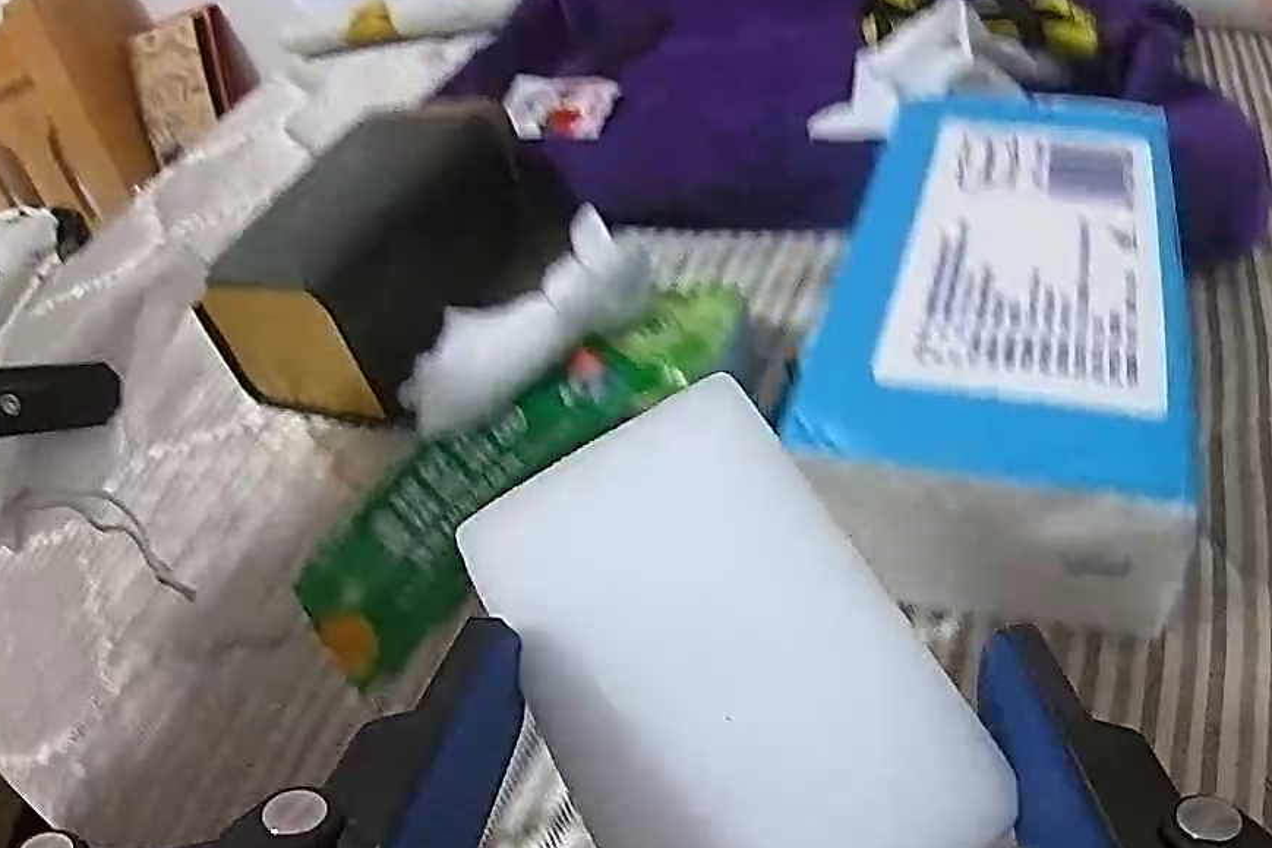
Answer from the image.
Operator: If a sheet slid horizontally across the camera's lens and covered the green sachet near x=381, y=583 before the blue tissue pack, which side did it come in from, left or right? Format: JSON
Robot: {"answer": "left"}
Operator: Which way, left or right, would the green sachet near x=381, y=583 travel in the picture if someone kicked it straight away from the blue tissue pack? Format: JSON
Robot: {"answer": "left"}
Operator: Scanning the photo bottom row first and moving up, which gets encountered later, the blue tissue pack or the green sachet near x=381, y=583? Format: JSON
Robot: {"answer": "the blue tissue pack"}
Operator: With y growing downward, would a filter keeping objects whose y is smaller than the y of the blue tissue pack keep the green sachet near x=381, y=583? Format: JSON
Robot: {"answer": "no"}
